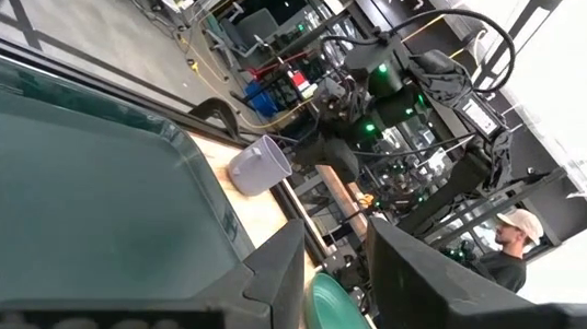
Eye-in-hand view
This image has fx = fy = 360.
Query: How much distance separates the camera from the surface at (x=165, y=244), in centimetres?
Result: 36.7
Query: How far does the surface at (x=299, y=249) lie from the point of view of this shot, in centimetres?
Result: 8.3
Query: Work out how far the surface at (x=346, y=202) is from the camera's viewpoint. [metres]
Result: 2.193
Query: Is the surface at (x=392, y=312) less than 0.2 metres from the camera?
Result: Yes.
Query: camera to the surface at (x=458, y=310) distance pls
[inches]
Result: 2.2
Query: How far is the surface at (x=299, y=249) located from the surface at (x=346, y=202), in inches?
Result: 84.5
